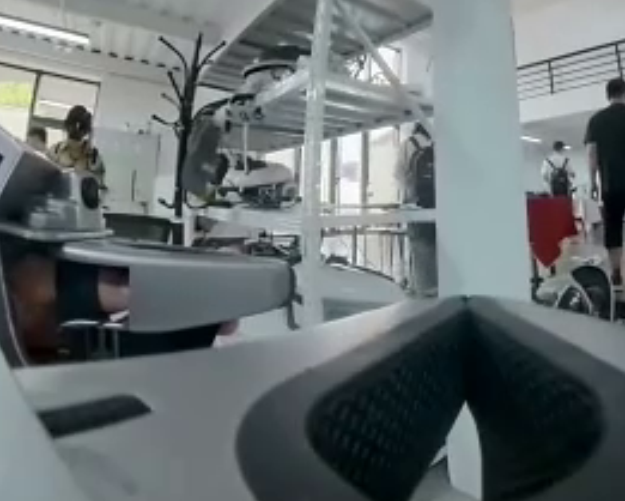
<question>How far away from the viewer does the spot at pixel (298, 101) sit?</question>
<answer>Looks like 48.9 in.</answer>
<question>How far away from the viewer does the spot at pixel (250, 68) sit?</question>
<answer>Looks like 50.6 in.</answer>
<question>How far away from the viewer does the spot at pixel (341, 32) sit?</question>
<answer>Looks like 54.9 in.</answer>
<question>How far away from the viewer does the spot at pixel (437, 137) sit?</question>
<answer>Looks like 42.0 in.</answer>
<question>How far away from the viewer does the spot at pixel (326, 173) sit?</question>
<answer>Looks like 247.1 in.</answer>
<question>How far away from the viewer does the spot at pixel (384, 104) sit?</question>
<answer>Looks like 48.5 in.</answer>
